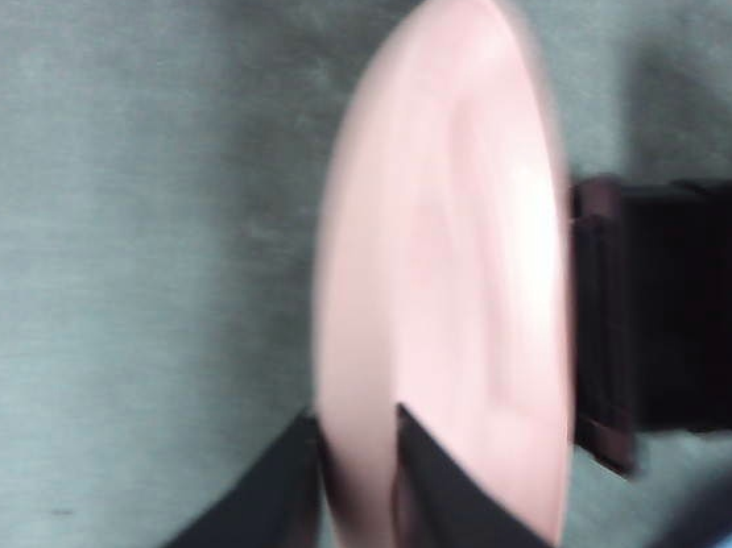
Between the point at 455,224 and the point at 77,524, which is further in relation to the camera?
the point at 77,524

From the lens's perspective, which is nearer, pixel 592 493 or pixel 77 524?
pixel 77 524

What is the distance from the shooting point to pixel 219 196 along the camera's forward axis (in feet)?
0.883

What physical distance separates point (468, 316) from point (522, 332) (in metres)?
0.040

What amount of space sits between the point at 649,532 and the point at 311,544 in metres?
0.250

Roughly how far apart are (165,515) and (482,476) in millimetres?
143

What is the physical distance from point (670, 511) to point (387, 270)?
0.868 feet

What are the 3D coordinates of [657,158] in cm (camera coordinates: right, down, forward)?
(14.3, -5.7, 29.9)

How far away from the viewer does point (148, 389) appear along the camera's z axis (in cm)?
26.2

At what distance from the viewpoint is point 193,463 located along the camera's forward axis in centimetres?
26.4

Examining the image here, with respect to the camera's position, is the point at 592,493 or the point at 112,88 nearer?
the point at 112,88

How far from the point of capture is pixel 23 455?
0.834ft

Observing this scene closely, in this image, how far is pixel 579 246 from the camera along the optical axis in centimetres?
26.5

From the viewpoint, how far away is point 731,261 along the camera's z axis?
0.890ft

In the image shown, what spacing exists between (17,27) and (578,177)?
0.864 feet

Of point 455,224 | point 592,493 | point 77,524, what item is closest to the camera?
point 455,224

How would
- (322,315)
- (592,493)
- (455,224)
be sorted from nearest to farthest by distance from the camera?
(322,315) < (455,224) < (592,493)

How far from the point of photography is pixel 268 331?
270mm

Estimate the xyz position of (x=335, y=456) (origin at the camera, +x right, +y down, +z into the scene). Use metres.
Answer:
(-0.005, 0.033, 0.107)

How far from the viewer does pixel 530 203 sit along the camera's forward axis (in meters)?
0.244

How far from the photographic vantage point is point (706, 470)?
0.297 metres

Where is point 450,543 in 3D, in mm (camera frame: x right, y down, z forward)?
(11, 34, 75)

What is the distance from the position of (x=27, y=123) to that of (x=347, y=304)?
220mm
